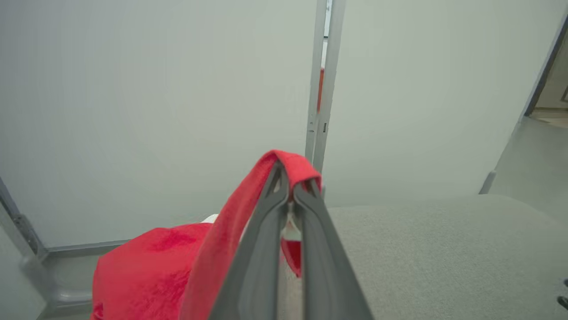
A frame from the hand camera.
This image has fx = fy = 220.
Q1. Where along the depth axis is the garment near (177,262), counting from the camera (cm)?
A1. Approximately 35.0 centimetres.

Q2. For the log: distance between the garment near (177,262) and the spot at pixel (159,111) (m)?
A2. Somewhere around 0.474 metres.

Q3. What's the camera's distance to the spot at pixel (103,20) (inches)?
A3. Estimated at 20.7 inches.

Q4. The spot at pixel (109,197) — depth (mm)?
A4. Roughly 746 millimetres.

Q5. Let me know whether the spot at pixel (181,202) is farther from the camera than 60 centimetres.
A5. yes

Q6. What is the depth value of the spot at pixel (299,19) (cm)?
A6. 60.8 centimetres, roughly.

